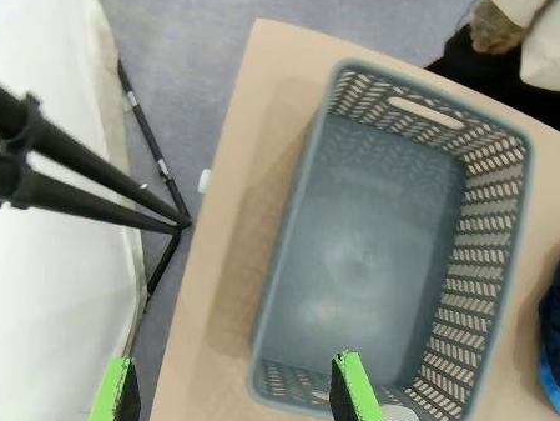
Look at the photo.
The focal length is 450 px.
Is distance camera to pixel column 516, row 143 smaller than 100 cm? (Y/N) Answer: Y
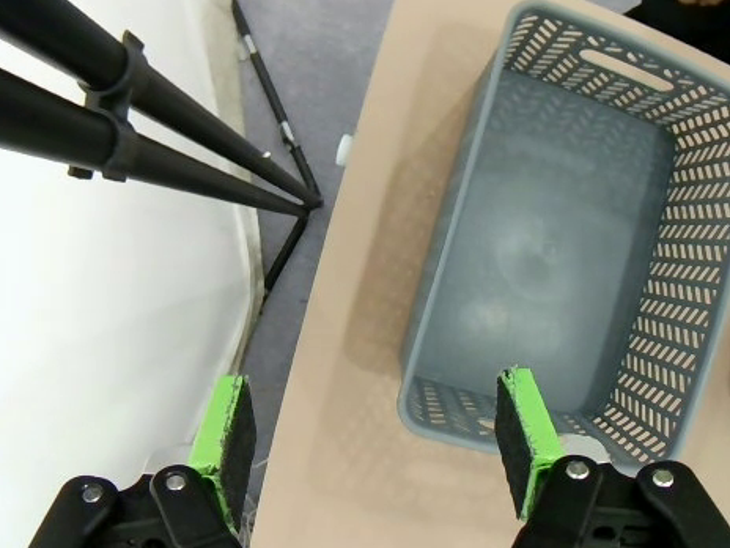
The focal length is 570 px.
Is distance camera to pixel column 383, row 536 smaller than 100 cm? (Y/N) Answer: Y
